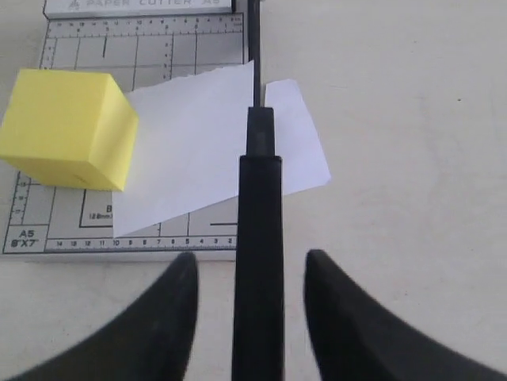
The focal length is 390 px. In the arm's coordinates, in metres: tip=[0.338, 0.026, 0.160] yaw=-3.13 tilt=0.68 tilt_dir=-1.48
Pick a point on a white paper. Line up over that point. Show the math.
White paper: pixel (305, 168)
Where the gripper would land: (252, 284)
Gap right in the picture ~ 0.038 m
Gap up in the picture ~ 0.102 m
Picture right, in the arm's axes = (cos(yaw), sin(yaw)) = (cos(-3.13), sin(-3.13)) = (-1.000, -0.012)
Picture up, in the arm's axes = (-sin(yaw), cos(yaw)) = (0.012, -1.000)
Move = gap right * picture right + gap up * picture up = 0.038 * (-1.000, -0.012) + 0.102 * (0.012, -1.000) = (-0.037, -0.102) m
Goal = tip + move = (0.338, 0.026) + (-0.037, -0.102) = (0.301, -0.076) m
Distance to move = sqrt((-0.037)**2 + (-0.102)**2) = 0.109 m
Lined up already (within 0.02 m)? 0.109 >= 0.02, so no
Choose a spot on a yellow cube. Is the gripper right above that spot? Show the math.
Yellow cube: pixel (69, 128)
Where the gripper would land: (252, 284)
Gap right in the picture ~ -0.115 m
Gap up in the picture ~ 0.094 m
Picture right, in the arm's axes = (cos(yaw), sin(yaw)) = (cos(-3.13), sin(-3.13)) = (-1.000, -0.012)
Picture up, in the arm's axes = (-sin(yaw), cos(yaw)) = (0.012, -1.000)
Move = gap right * picture right + gap up * picture up = -0.115 * (-1.000, -0.012) + 0.094 * (0.012, -1.000) = (0.116, -0.093) m
Goal = tip + move = (0.338, 0.026) + (0.116, -0.093) = (0.454, -0.067) m
Distance to move = sqrt(0.116**2 + (-0.093)**2) = 0.149 m
Lined up (within 0.02 m)? 0.149 >= 0.02, so no
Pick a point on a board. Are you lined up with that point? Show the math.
Board: pixel (64, 224)
Where the gripper would land: (252, 284)
Gap right in the picture ~ -0.140 m
Gap up in the picture ~ 0.048 m
Picture right, in the arm's axes = (cos(yaw), sin(yaw)) = (cos(-3.13), sin(-3.13)) = (-1.000, -0.012)
Picture up, in the arm's axes = (-sin(yaw), cos(yaw)) = (0.012, -1.000)
Move = gap right * picture right + gap up * picture up = -0.140 * (-1.000, -0.012) + 0.048 * (0.012, -1.000) = (0.141, -0.046) m
Goal = tip + move = (0.338, 0.026) + (0.141, -0.046) = (0.479, -0.020) m
Distance to move = sqrt(0.141**2 + (-0.046)**2) = 0.148 m
Lined up (within 0.02 m)? 0.148 >= 0.02, so no
